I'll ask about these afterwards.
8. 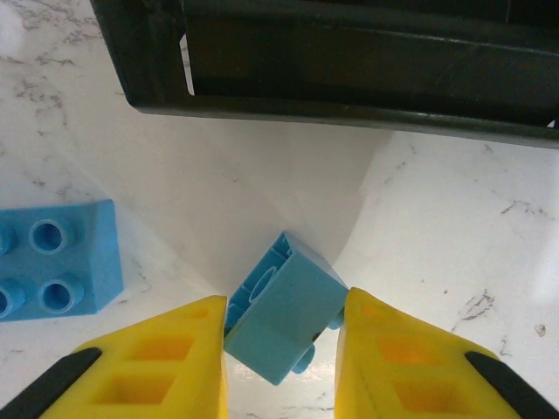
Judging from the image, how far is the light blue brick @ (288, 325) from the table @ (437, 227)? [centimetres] about 6.6 cm
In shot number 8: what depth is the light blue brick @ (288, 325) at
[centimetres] about 8.7 cm
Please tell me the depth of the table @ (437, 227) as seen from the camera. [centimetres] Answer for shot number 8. about 11.9 cm
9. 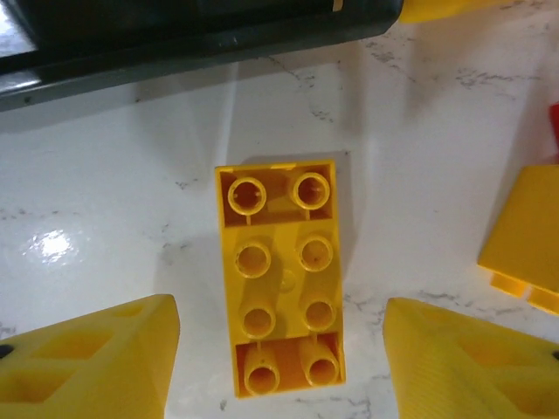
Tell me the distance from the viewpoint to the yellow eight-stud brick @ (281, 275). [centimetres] about 9.0 cm
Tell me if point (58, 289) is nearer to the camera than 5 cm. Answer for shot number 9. no
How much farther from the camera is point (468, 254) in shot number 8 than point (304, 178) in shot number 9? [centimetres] 3.4 cm
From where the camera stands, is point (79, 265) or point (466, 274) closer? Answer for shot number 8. point (79, 265)
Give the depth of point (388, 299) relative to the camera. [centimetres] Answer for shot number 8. about 12.0 cm
